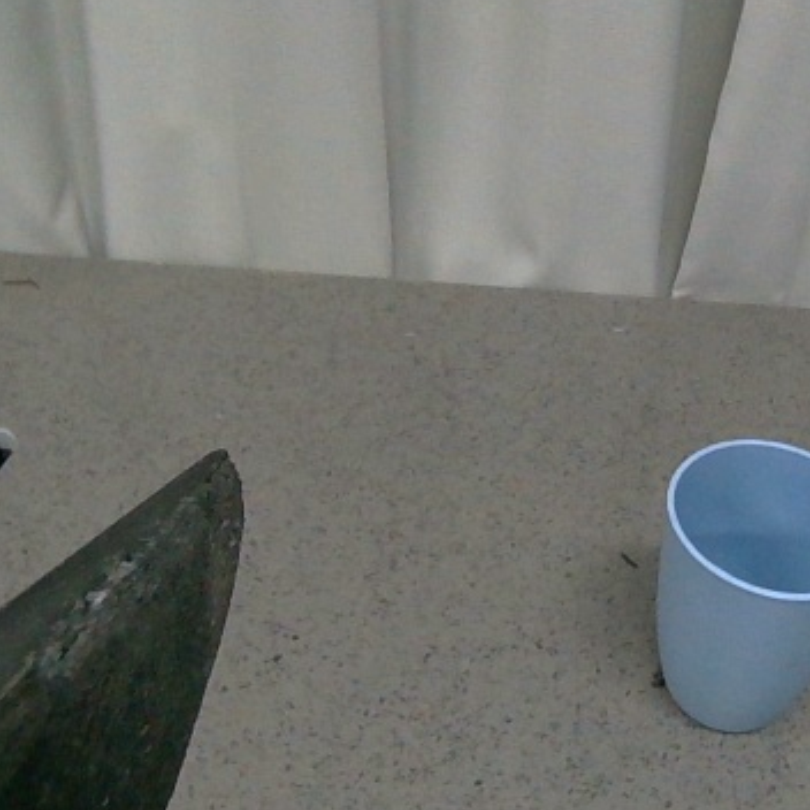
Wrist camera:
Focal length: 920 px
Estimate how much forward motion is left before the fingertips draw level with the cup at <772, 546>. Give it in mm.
It's 210 mm.
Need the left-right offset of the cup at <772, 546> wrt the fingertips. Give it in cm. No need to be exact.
I'd say 9 cm right.
